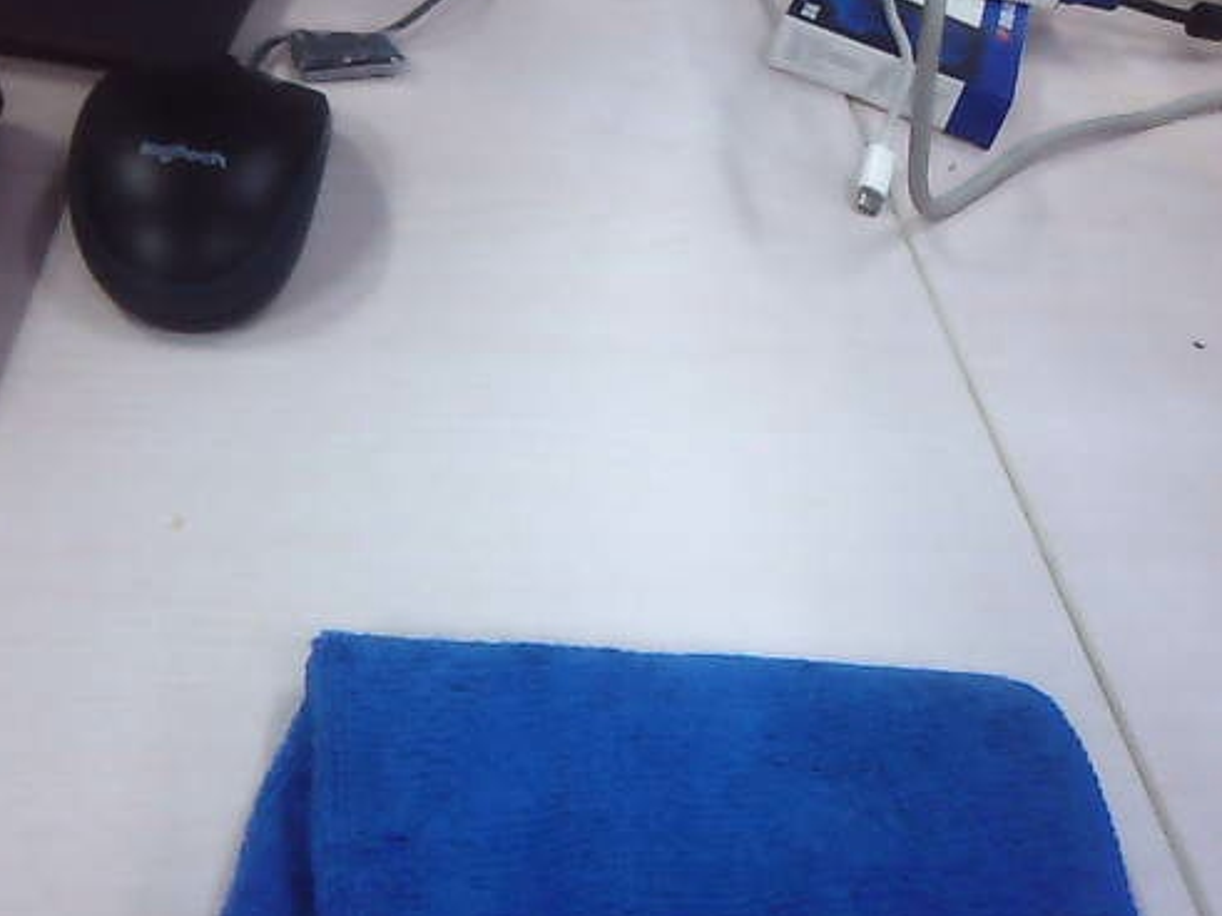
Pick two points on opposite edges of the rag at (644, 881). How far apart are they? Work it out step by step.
Physical size ≈ 16.8 cm
Edge pixels: (235, 881), (1128, 881)
Size in pixels = 1128 - 235 = 893 px
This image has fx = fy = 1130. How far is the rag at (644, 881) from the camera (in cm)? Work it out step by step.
Depth = focal length × physical size / size in pixels = 1130 × 16.8 / 893 = 21.3 cm
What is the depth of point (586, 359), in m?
0.322
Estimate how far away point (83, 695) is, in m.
0.224
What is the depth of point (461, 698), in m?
0.221
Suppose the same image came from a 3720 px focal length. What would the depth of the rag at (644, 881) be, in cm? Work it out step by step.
Depth = focal length × physical size / size in pixels = 3720 × 16.8 / 893 = 70.0 cm
